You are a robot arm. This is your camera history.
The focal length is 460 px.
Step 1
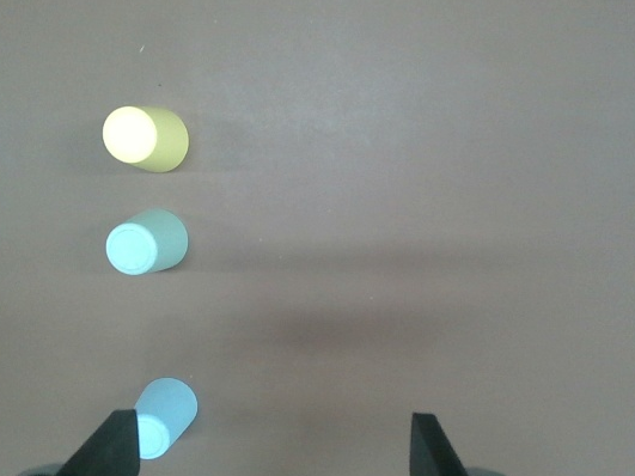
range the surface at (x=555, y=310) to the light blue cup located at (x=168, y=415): 488 millimetres.
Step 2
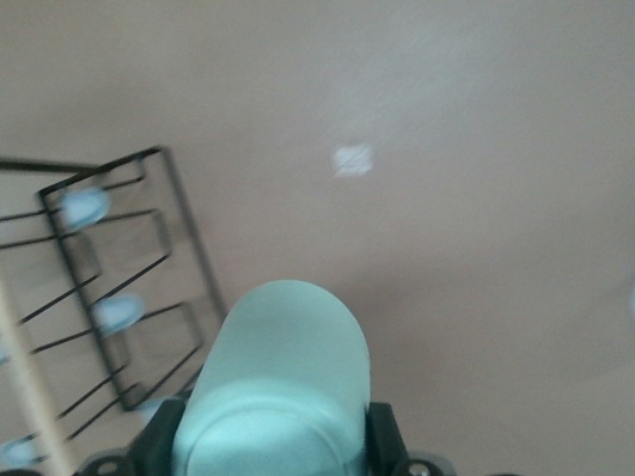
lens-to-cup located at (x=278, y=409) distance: 121 millimetres.
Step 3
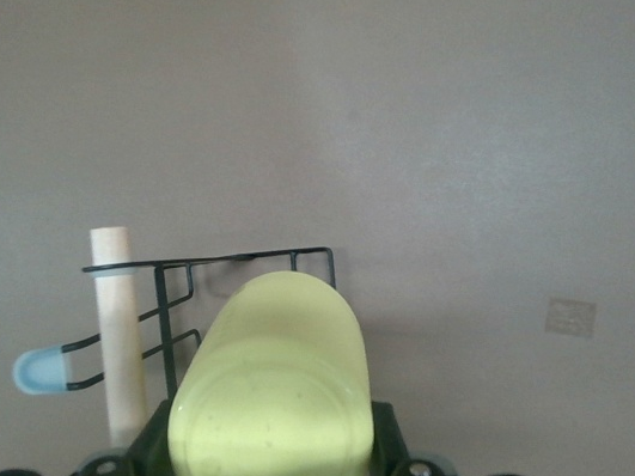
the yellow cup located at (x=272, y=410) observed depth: 122 millimetres.
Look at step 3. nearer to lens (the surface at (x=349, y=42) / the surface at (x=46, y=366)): The surface at (x=46, y=366).
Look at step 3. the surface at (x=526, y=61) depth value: 314 millimetres.
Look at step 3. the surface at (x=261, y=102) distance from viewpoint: 338 millimetres.
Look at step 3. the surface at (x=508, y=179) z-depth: 313 millimetres.
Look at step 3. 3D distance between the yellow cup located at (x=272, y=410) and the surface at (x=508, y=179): 252 millimetres.
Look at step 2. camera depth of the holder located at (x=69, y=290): 441 millimetres.
